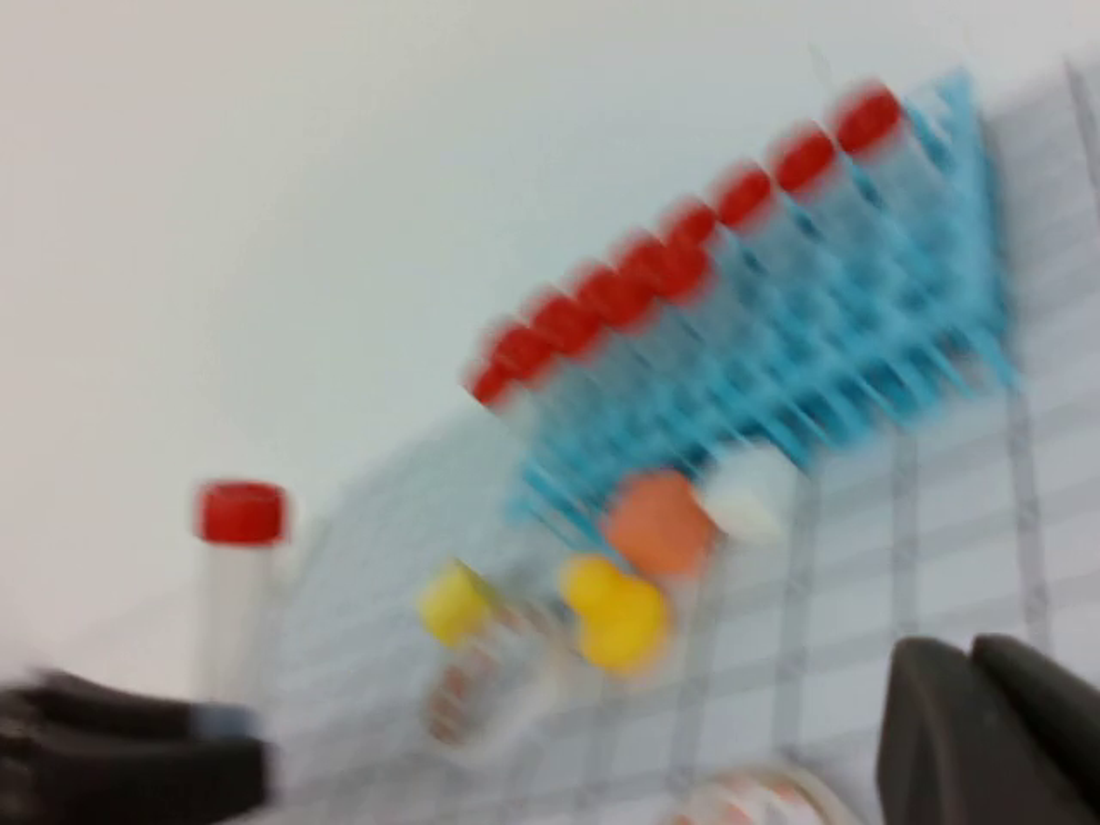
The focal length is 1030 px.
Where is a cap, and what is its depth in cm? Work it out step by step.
Position in the image: (808, 153)
Opposite edges: (784, 141), (821, 178)
Apparent size = sqrt((821 - 784)^2 + (178 - 141)^2) = 52 px
True size: about 2.3 cm
Depth = focal length * true size / apparent size = 1030 * 2.3 / 52 = 45.6 cm
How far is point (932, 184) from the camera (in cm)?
43.0
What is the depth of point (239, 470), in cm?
97.0
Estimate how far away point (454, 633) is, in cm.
54.5
